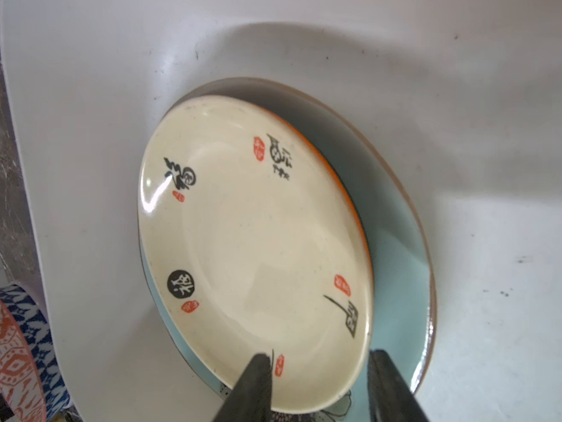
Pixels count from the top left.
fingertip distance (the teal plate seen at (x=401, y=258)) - 0.050 m
